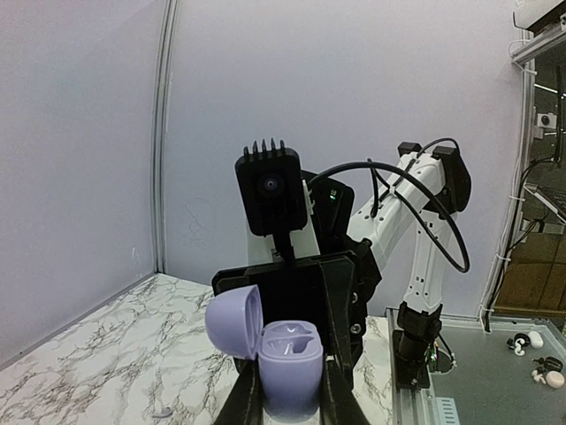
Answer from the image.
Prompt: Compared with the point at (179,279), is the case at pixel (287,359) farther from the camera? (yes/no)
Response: no

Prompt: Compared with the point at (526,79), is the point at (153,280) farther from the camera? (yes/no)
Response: yes

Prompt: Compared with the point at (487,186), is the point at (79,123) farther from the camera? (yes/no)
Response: no

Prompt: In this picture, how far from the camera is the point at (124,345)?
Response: 52.7cm

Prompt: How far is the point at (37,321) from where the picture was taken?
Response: 47.8cm

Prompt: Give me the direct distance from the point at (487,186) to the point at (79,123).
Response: 100.8cm

